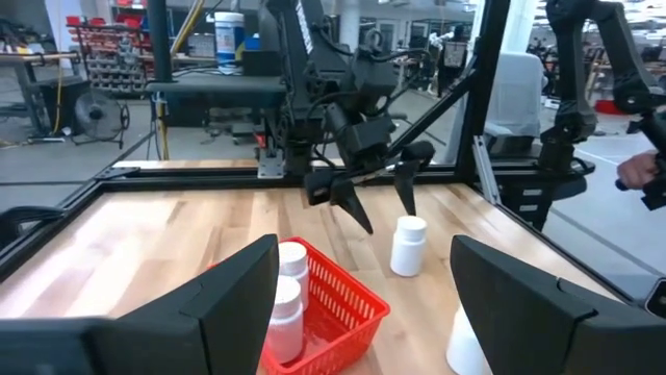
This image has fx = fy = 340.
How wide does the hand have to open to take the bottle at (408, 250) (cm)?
3.9 centimetres
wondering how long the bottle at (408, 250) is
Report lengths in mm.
79 millimetres
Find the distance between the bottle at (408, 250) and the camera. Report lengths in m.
0.415 metres
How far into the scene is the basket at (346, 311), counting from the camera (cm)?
33.6 centimetres
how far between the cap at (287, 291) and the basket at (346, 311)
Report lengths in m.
0.080 metres
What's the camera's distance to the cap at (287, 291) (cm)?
28.6 centimetres
